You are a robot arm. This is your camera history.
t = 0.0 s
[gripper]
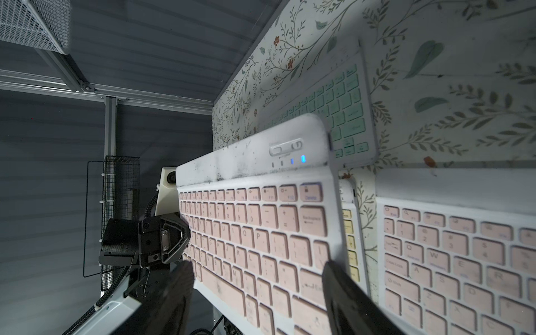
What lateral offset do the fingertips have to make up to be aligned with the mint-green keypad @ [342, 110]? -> 10.2 centimeters right.
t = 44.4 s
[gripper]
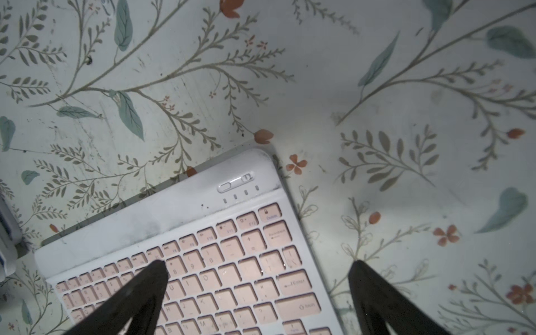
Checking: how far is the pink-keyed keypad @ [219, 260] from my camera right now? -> Approx. 14.0 centimeters.
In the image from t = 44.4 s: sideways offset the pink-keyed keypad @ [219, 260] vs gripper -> 3.0 centimeters left.
